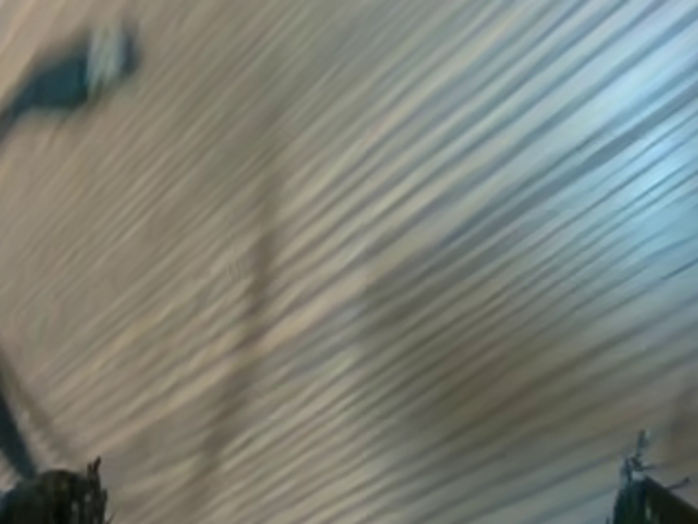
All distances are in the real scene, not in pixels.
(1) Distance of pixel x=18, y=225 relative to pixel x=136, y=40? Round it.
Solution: 7cm
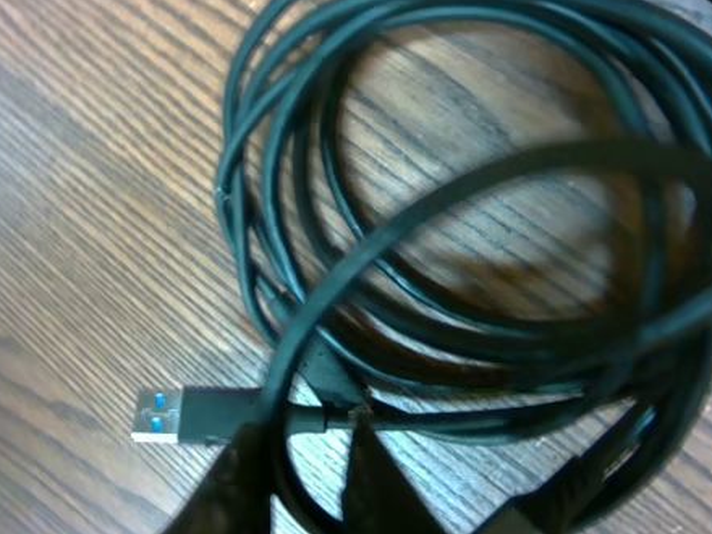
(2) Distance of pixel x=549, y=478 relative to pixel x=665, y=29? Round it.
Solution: 9cm
